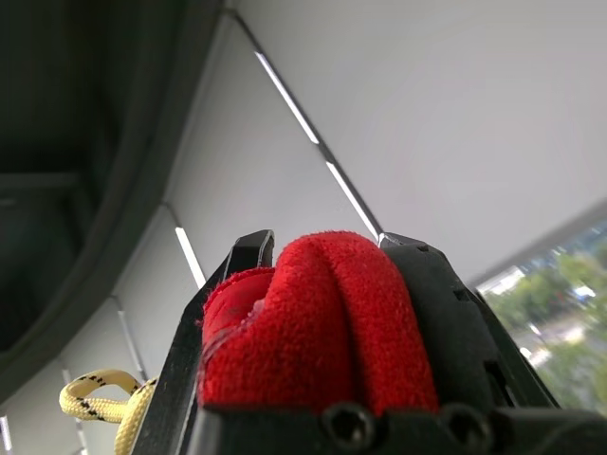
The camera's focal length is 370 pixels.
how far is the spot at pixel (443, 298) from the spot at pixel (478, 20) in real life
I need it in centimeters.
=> I'd say 98.5 cm.
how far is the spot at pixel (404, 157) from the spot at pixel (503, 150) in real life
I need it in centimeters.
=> I'd say 25.8 cm.
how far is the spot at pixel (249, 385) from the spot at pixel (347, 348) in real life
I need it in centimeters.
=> I'd say 1.7 cm.
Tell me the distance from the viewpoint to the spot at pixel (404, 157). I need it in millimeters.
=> 1037 mm.
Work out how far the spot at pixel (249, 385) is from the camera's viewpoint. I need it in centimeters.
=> Its depth is about 6.0 cm.
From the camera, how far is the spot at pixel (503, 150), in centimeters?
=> Estimated at 85.8 cm.
